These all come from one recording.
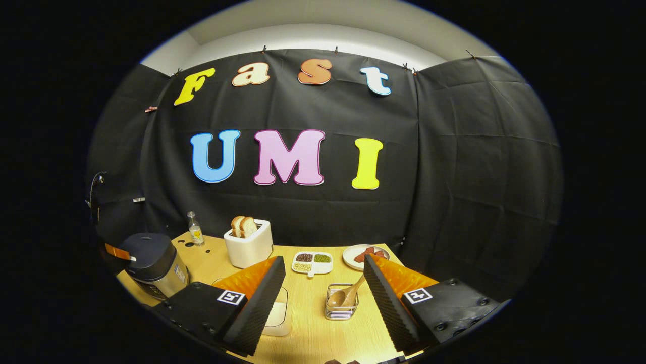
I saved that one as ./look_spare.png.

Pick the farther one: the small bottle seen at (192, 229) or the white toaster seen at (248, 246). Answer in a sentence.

The small bottle lies farther out.

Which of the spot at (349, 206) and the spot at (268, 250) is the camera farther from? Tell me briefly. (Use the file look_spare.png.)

the spot at (349, 206)

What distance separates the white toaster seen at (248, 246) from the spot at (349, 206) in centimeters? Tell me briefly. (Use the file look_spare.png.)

Roughly 57.3 centimetres.

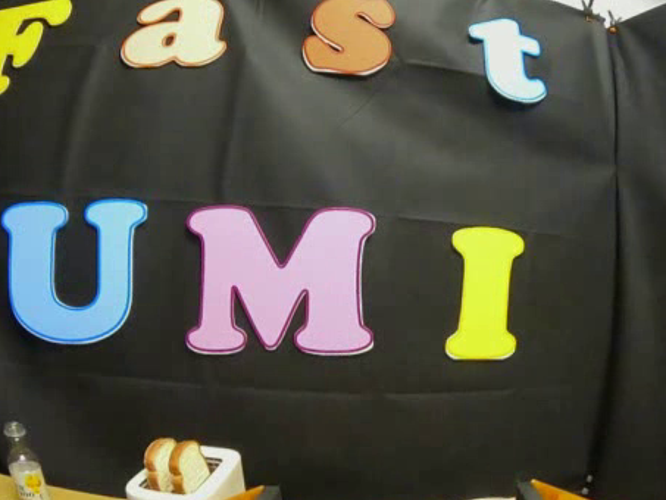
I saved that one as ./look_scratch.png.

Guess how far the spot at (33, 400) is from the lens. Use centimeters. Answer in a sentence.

I'd estimate 78.2 centimetres.

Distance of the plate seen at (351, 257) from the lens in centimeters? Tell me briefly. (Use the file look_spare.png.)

Depth: 62.6 centimetres.

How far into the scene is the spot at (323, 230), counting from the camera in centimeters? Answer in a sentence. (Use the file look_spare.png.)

The depth is 86.3 centimetres.

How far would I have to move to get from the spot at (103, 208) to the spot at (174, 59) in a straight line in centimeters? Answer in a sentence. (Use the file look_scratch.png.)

The distance is about 39.5 centimetres.

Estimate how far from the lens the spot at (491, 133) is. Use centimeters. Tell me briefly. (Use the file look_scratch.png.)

104.3 centimetres from the camera.

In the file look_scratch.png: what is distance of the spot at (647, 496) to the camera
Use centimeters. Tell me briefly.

Looks like 77.7 centimetres.

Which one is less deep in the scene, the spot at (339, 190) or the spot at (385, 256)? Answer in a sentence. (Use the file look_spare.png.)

The closer one is the spot at (385, 256).

